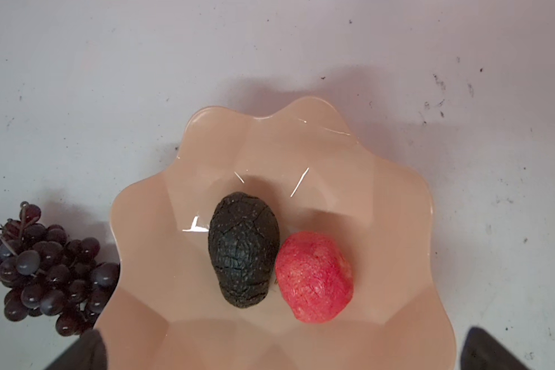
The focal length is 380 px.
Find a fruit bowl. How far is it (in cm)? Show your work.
Position in the image: (377, 195)
Opposite edges: (118, 284), (434, 284)
Span in pixels = 434 - 118 = 316 px
Actual span ≈ 23.9 cm
Distance from the camera = focal length · actual span / span in pixels = 380 · 23.9 / 316 = 28.7 cm
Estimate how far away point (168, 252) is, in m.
0.325
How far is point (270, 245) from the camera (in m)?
0.297
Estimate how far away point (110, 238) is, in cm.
36.3
